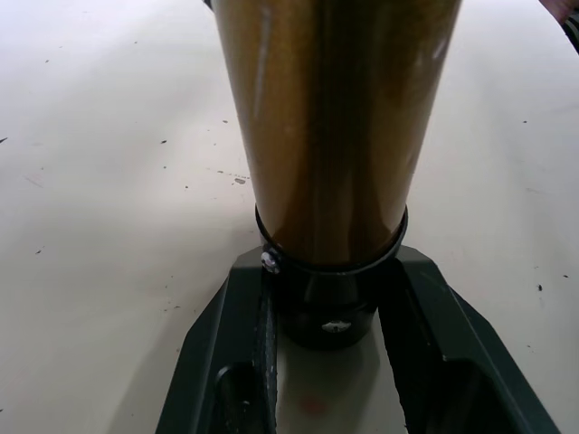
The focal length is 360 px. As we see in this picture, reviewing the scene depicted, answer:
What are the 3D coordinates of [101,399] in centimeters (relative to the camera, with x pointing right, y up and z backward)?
(-4.7, -4.5, -8.7)

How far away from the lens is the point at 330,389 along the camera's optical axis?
3.43 inches

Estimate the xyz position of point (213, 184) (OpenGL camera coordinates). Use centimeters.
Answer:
(-2.8, 1.2, -13.1)

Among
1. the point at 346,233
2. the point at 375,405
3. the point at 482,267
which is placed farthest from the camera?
the point at 482,267

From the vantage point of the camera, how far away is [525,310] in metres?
0.102

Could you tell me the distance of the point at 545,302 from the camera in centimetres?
10.4

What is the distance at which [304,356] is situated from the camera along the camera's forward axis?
3.63 inches

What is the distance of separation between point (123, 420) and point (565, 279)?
130 mm

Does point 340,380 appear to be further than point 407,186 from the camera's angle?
Yes

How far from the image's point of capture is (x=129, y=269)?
4.33 inches

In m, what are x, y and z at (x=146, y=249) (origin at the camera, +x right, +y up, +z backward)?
(-0.047, -0.010, -0.115)

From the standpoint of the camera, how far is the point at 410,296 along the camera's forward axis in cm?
6.6

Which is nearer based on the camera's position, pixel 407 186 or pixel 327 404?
pixel 407 186

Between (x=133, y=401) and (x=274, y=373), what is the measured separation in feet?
0.127

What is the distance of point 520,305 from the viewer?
103 mm

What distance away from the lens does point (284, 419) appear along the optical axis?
0.274 ft

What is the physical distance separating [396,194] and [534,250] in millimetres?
83

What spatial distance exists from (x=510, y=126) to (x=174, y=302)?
0.158 meters

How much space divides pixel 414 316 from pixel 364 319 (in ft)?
0.072

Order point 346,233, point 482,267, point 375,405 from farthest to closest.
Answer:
point 482,267 → point 375,405 → point 346,233

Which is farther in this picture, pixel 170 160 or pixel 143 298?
pixel 170 160

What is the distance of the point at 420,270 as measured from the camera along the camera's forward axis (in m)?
0.070

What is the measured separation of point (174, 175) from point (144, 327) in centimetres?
6.0
